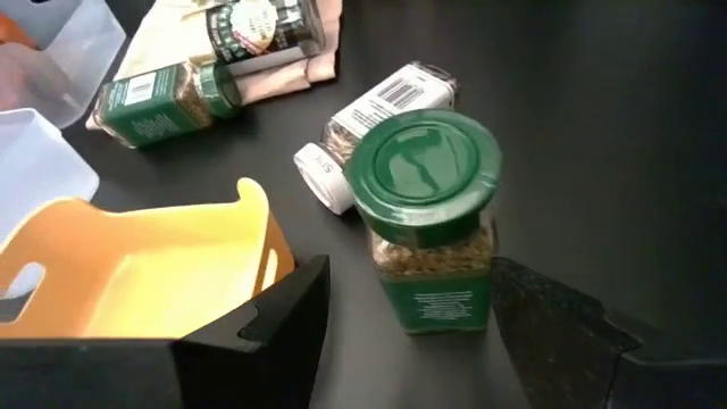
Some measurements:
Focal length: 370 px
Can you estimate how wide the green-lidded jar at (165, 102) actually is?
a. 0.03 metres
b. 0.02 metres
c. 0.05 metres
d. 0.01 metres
c
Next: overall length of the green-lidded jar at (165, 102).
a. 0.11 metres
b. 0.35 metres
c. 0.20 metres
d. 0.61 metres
a
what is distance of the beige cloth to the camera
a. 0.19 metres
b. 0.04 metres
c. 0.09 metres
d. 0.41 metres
d
